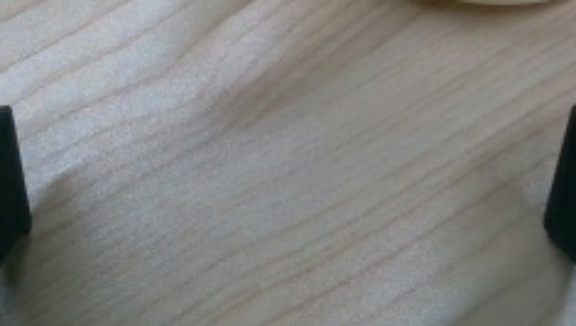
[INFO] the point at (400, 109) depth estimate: 0.107 meters
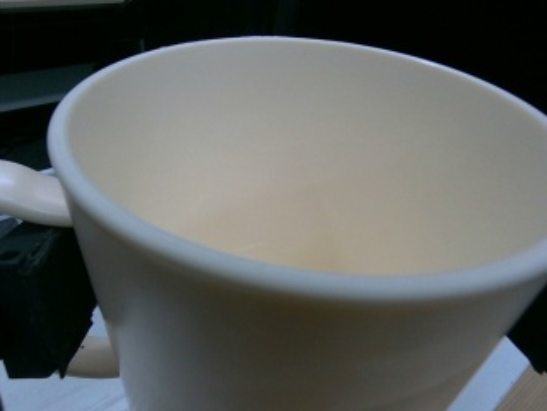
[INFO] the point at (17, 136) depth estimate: 1.831 meters
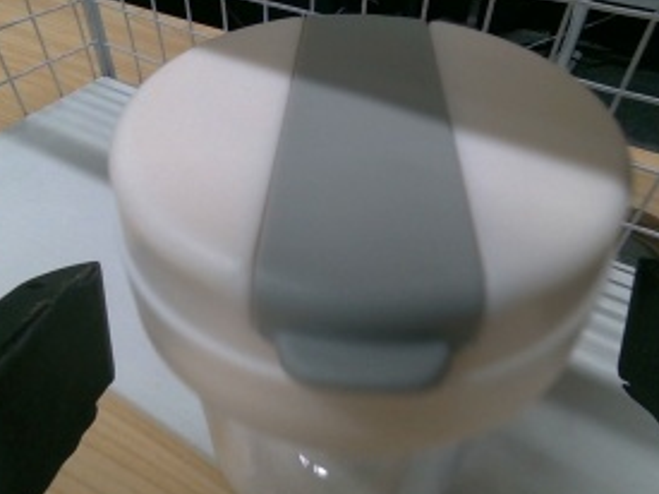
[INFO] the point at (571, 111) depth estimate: 0.080 meters
